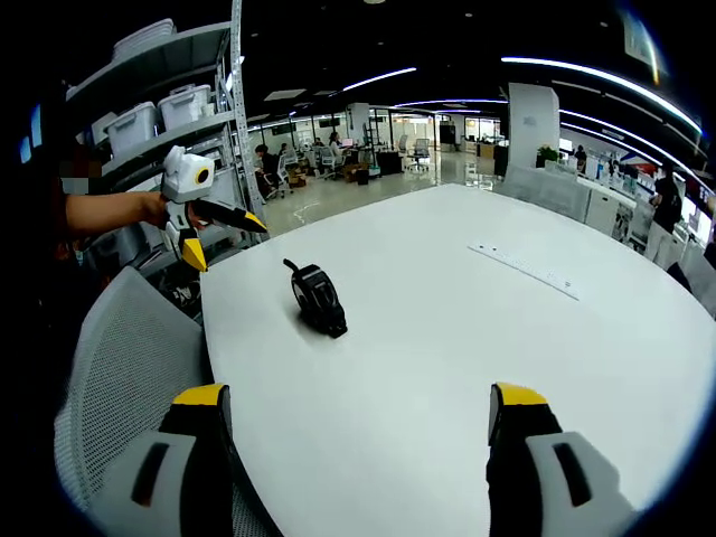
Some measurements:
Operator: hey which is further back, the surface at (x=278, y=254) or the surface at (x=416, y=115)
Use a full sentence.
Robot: When the surface at (x=278, y=254) and the surface at (x=416, y=115) are compared by camera distance, the farther is the surface at (x=416, y=115).
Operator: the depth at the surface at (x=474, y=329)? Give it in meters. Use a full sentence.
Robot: In this image, the depth of the surface at (x=474, y=329) is roughly 0.32 metres.
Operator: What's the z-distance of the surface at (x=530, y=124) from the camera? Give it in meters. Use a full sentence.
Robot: The surface at (x=530, y=124) has a depth from the camera of 3.25 metres.
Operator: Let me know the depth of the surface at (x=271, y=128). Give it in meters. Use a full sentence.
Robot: In this image, the depth of the surface at (x=271, y=128) is roughly 4.99 metres.
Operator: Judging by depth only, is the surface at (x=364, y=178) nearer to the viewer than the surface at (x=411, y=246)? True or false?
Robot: False.
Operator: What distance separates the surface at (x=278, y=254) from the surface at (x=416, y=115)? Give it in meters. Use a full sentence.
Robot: The estimated distance from the surface at (x=416, y=115) to the surface at (x=278, y=254) is 6.37 metres.
